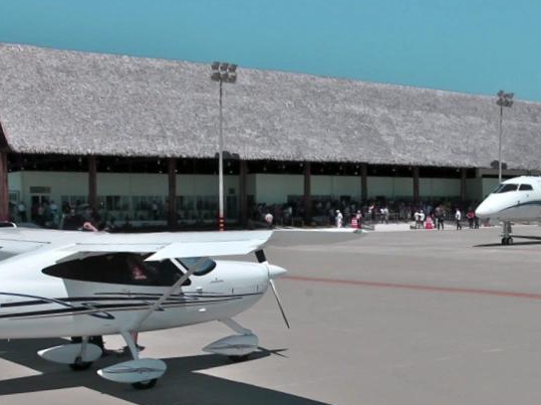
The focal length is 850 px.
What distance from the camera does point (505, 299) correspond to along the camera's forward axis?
60.2 feet

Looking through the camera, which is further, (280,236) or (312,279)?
(312,279)

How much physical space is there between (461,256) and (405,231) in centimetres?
2405

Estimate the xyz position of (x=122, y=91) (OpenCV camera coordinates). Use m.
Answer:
(-8.95, -6.72, 50.29)

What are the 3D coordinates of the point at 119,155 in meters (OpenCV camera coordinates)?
(-8.27, -2.55, 45.68)

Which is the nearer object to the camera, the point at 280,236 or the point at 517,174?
the point at 280,236

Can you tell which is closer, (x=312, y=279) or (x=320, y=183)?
(x=312, y=279)

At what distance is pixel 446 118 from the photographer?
2632 inches

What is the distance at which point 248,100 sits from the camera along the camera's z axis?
5608 centimetres

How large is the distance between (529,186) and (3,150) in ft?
83.7

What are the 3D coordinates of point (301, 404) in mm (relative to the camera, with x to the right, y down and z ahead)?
(321, 2145, 9147)

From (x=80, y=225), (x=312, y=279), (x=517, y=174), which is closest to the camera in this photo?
(x=312, y=279)

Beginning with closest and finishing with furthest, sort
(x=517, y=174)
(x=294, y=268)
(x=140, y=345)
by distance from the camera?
(x=140, y=345) < (x=294, y=268) < (x=517, y=174)

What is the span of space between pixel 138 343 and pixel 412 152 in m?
49.0

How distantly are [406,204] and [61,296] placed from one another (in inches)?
2220

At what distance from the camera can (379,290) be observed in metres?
20.4

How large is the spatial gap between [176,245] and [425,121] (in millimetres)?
57510

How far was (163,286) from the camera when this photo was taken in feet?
34.3

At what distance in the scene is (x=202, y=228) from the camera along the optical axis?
5196cm

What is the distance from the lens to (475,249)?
35.4 metres

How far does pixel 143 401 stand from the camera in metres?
9.46

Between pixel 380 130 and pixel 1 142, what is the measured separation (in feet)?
92.2

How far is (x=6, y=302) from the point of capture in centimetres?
936
